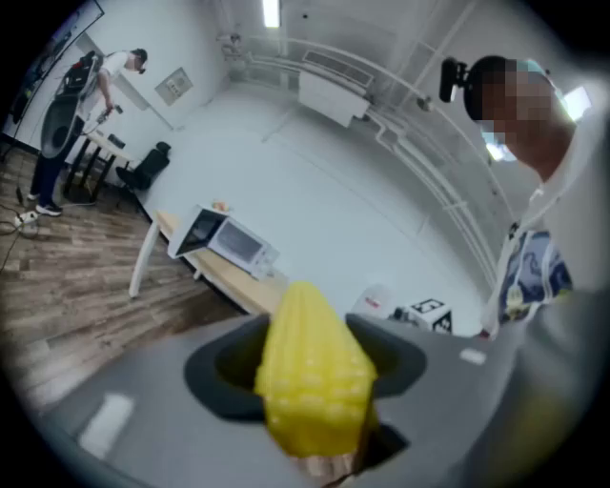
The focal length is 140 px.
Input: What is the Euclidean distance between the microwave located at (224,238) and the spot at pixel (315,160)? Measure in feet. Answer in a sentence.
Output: The Euclidean distance from the microwave located at (224,238) to the spot at pixel (315,160) measures 5.1 feet.
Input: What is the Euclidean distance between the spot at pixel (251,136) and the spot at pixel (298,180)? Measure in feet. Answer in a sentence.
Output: The Euclidean distance from the spot at pixel (251,136) to the spot at pixel (298,180) measures 3.3 feet.
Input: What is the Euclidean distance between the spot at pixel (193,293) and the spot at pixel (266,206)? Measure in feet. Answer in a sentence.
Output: The Euclidean distance from the spot at pixel (193,293) to the spot at pixel (266,206) measures 4.3 feet.
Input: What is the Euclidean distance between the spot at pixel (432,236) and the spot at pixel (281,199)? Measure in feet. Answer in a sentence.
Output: The Euclidean distance from the spot at pixel (432,236) to the spot at pixel (281,199) measures 7.6 feet.
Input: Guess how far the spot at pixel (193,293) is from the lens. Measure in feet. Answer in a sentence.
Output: The spot at pixel (193,293) lies at roughly 4.2 feet from the camera.
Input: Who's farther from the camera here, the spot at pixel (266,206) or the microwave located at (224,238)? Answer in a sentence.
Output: Between the spot at pixel (266,206) and the microwave located at (224,238), the more distant from the lens is the spot at pixel (266,206).
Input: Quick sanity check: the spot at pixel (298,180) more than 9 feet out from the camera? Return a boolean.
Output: False
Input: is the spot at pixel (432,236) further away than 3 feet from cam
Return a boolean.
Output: True
